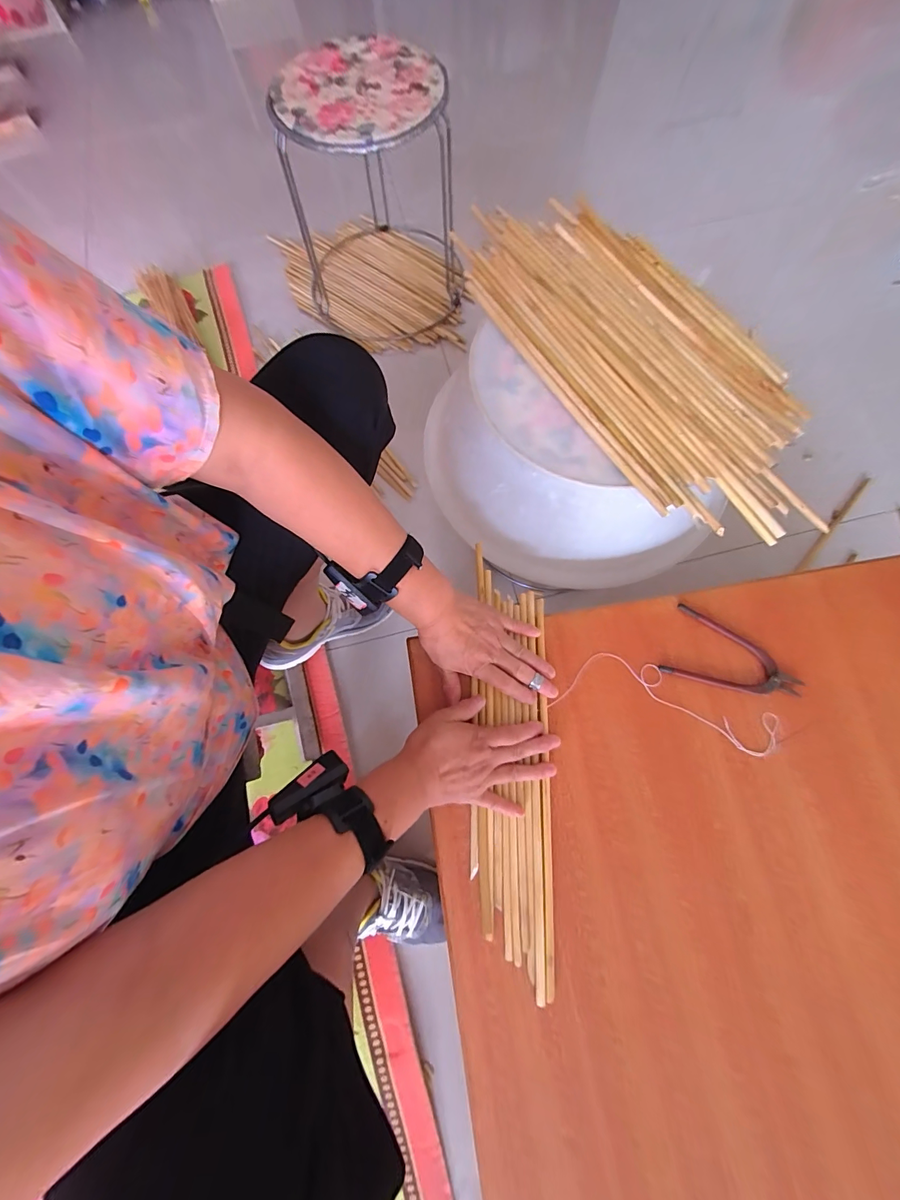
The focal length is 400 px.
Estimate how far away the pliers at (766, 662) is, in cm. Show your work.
Edge pixels: (678, 604), (796, 694)
Real span across the view ≈ 17.0 cm
Span in pixels = sqrt((796 - 678)^2 + (694 - 604)^2) = 148 px
Depth = focal length * real span / span in pixels = 400 * 17.0 / 148 = 45.9 cm
